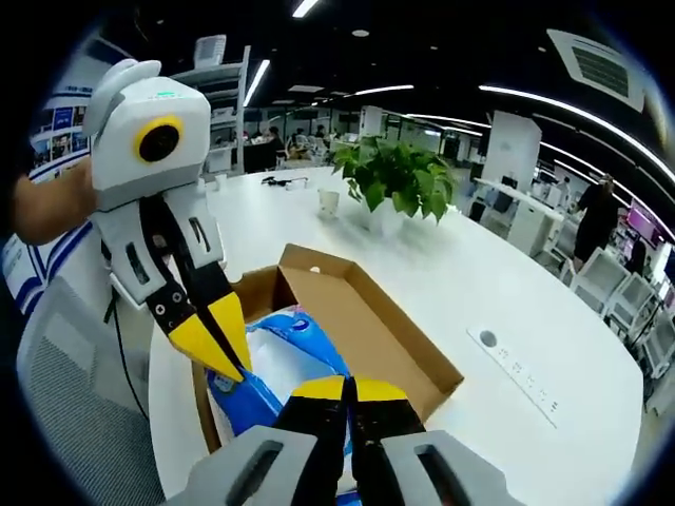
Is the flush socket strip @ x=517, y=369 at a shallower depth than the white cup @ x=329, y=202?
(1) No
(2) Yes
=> (2) Yes
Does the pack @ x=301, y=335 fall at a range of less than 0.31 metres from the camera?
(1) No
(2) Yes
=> (2) Yes
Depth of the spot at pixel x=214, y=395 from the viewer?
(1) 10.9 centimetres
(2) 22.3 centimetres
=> (1) 10.9 centimetres
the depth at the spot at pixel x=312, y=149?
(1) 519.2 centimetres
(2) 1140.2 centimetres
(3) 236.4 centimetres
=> (1) 519.2 centimetres
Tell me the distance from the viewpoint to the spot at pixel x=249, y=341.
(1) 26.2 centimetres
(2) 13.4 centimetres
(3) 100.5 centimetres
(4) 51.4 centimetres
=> (2) 13.4 centimetres
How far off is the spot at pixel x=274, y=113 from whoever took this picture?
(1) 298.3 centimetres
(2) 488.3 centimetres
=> (2) 488.3 centimetres
